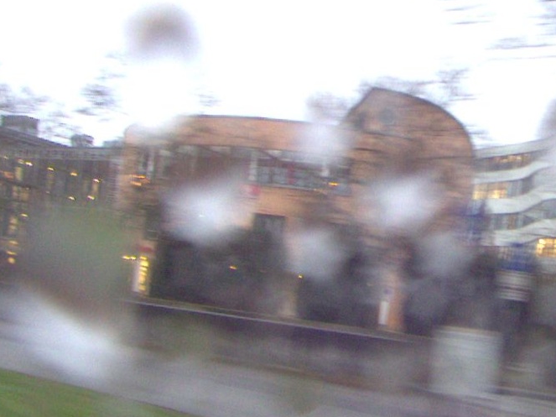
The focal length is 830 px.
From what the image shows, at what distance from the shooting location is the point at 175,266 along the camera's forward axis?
87.7 ft

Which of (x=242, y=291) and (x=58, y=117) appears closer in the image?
(x=242, y=291)

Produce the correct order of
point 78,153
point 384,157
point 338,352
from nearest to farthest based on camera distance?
1. point 338,352
2. point 384,157
3. point 78,153

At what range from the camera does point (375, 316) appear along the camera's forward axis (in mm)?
21692

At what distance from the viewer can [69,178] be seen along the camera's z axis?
29066mm

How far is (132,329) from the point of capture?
17.6 metres

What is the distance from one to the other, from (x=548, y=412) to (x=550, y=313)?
13.9 feet

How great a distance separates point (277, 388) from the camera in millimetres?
12516

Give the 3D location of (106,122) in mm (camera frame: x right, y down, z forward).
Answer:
(-4631, -2169, 24756)

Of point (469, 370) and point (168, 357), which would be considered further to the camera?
point (168, 357)

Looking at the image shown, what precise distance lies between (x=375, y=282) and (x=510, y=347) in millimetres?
3939

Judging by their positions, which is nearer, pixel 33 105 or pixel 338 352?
pixel 338 352

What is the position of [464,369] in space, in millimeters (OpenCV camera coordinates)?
(2374, 1969, 10278)

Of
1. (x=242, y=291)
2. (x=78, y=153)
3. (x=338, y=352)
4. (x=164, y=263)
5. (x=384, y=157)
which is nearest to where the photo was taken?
(x=338, y=352)

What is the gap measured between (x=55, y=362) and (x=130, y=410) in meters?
4.50

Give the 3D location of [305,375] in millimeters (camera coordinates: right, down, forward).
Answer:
(481, 2848, 14631)

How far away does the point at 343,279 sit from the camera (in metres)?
21.0

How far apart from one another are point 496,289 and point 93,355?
32.8 feet

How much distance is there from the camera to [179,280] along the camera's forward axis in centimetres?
2665

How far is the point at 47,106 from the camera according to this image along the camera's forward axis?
102ft

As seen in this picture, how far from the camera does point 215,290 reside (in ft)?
84.0

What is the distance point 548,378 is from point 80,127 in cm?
1973

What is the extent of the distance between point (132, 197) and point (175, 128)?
566 centimetres
